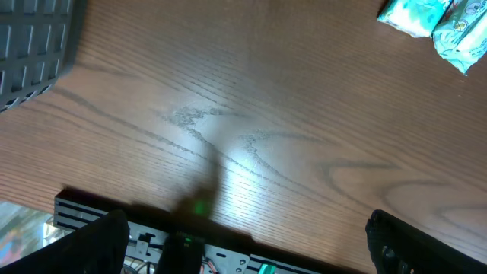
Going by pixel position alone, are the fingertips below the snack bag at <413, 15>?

Yes.

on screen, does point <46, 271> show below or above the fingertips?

In the photo, point <46, 271> is below the fingertips.

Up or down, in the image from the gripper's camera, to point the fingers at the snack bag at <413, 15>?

For pointing at the snack bag at <413, 15>, the required shift in the wrist image is up.

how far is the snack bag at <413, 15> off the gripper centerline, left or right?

Relative to the jaws, the side-to-side position of the snack bag at <413, 15> is 16.7 cm to the right.

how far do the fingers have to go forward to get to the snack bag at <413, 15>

Only counting the approach direction, the snack bag at <413, 15> is forward of the fingertip plane by 20.0 cm.

